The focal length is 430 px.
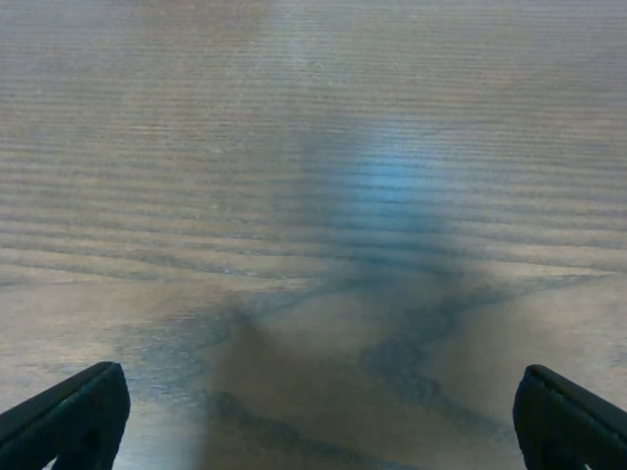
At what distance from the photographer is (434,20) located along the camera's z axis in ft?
0.814

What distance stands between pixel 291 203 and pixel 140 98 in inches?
3.97

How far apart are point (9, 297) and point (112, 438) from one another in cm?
11.9

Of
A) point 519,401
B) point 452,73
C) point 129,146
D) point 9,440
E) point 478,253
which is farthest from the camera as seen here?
point 452,73

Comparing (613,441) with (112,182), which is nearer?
(613,441)

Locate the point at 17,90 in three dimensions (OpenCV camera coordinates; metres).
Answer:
(-0.155, -0.076, 0.222)

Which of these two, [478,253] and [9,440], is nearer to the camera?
[9,440]

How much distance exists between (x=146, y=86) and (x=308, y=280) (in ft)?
0.449

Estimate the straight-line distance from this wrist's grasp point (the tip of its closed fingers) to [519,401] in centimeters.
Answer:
4.6

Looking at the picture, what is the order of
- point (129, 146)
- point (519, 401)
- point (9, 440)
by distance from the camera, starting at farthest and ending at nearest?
point (129, 146) → point (519, 401) → point (9, 440)

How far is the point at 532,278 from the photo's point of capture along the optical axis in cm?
18.1

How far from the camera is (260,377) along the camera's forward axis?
0.535 ft

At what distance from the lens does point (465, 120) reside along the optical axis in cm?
21.7

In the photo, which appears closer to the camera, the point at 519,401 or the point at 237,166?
the point at 519,401

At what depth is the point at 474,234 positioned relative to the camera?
0.623ft

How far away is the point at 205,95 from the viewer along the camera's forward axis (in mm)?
221

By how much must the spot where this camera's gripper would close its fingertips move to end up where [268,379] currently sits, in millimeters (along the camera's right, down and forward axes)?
(-17, 21, 68)

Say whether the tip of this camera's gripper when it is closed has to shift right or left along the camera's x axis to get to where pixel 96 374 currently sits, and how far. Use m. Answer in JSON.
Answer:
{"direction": "left", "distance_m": 0.044}

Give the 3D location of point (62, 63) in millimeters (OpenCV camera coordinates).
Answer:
(-137, -93, 230)

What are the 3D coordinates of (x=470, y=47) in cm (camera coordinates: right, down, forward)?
(8.9, -10.7, 23.9)

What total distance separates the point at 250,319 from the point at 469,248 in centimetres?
10.0

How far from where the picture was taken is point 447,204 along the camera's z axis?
19.6cm

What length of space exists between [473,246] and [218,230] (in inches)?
4.46

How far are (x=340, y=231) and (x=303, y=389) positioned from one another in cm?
6.9

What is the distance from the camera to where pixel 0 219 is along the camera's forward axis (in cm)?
19.0

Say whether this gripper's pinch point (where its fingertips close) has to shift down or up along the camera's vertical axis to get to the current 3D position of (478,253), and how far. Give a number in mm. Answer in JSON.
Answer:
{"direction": "up", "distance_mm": 26}

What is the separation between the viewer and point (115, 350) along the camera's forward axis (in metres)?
0.167
